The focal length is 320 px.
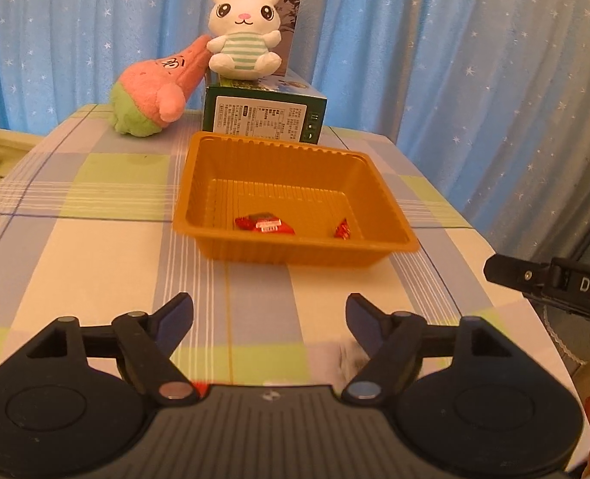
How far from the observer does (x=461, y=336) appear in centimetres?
8.1

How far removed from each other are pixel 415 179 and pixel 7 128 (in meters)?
1.471

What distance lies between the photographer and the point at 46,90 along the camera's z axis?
794mm

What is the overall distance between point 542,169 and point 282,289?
1.062 m

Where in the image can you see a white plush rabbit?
[245,35]

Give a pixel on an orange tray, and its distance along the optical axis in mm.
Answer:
(378, 202), 432 mm

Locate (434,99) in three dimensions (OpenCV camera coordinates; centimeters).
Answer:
(41.8, -40.2, 81.5)

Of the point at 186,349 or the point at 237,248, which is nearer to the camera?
the point at 186,349

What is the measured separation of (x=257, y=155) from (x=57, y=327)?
40.9cm

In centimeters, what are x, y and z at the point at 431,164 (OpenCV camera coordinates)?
(42.9, -22.8, 91.7)

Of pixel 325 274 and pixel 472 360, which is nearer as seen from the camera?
pixel 472 360

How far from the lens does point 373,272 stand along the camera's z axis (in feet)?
1.311

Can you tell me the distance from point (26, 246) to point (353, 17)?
2.839ft

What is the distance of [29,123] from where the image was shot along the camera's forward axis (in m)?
0.862

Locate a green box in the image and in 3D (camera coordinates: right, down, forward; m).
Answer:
(263, 114), at (-0.050, -0.205, 0.497)

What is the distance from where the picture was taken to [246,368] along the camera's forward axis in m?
0.267

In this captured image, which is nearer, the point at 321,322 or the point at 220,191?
the point at 321,322

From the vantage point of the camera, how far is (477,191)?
994 millimetres

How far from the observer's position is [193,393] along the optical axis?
5.9 centimetres

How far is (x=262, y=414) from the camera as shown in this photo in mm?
55
